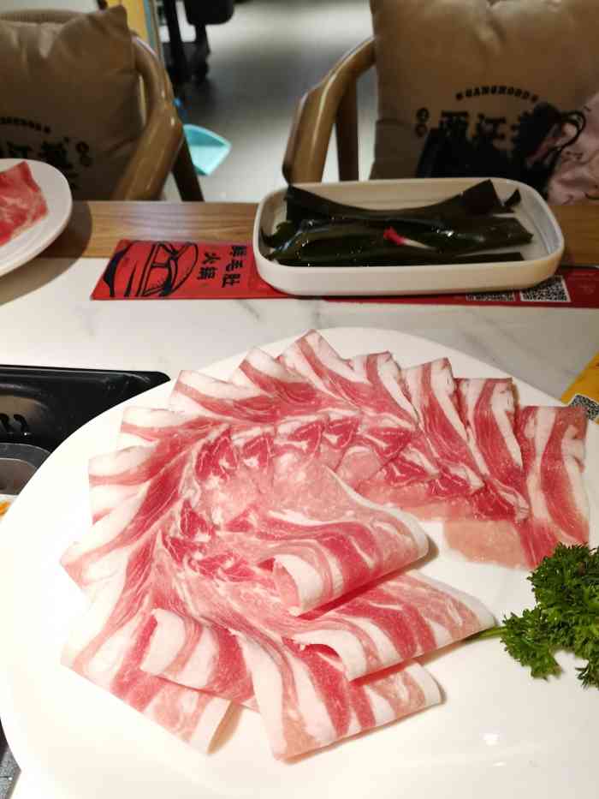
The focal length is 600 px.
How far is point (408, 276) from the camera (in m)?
0.464
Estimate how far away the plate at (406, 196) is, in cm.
47.8
